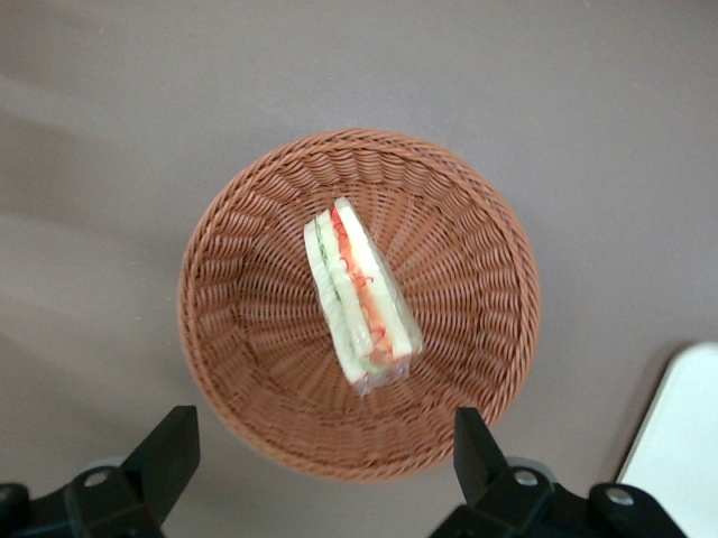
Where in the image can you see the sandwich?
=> (359, 296)
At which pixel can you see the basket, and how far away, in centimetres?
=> (236, 335), 39.4 cm
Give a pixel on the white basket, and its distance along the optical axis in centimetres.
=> I don't see the white basket anywhere in the frame.
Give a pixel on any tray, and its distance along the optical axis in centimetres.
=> (684, 448), 42.2 cm
